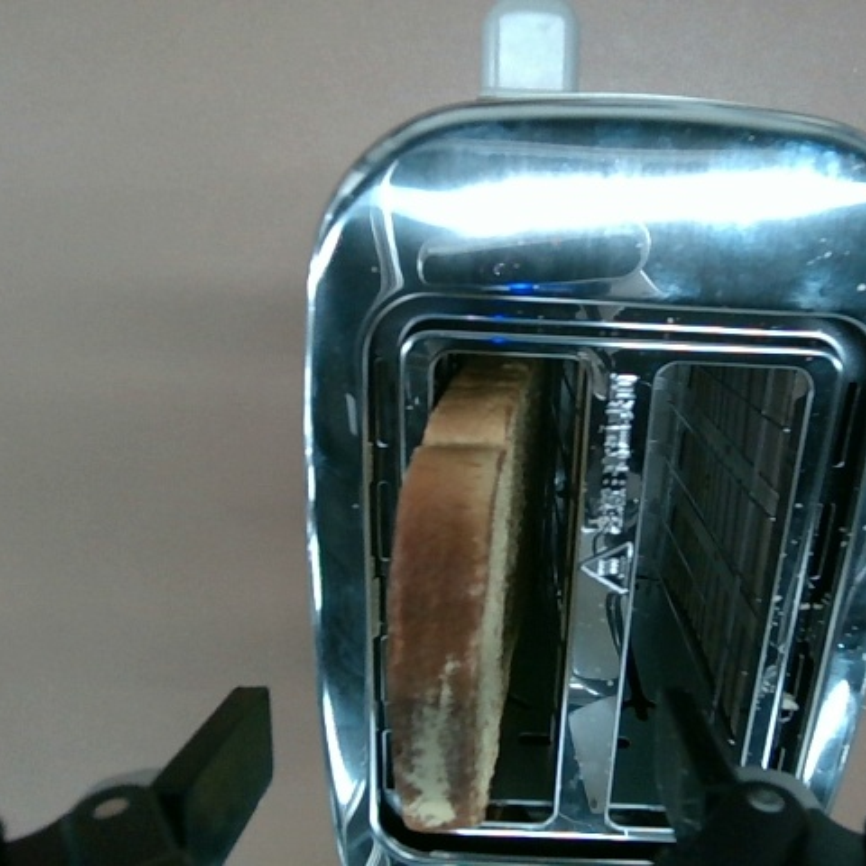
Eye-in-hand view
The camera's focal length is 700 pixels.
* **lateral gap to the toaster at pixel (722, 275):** Right: 58 mm.
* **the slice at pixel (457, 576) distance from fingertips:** 49 mm.
